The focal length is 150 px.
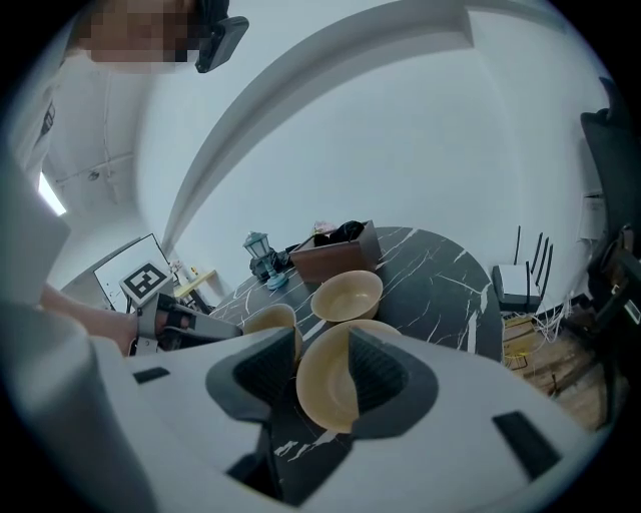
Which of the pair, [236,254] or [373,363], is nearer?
[373,363]

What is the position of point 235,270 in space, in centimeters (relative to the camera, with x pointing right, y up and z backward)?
(-74.9, -13.9, -123.2)

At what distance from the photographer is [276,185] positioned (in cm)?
71.0

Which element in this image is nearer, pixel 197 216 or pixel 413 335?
pixel 413 335

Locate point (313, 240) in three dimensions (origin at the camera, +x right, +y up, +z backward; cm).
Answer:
(-2.1, 4.2, -46.8)

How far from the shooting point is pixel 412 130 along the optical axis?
0.40m

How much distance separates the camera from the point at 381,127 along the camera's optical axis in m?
0.44

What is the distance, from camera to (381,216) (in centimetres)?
59.5

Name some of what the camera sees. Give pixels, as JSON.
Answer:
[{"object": "black chair", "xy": [613, 150]}]

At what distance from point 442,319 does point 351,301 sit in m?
0.15

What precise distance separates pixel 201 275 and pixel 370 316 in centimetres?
196.8

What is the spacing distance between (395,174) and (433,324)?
53.2cm

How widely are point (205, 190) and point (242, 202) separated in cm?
43.4

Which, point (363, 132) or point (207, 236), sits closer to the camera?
point (363, 132)

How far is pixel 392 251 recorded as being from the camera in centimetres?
37.5

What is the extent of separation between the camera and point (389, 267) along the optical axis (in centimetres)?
32.6

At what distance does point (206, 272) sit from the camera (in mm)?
1511

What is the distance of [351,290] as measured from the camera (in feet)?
0.89
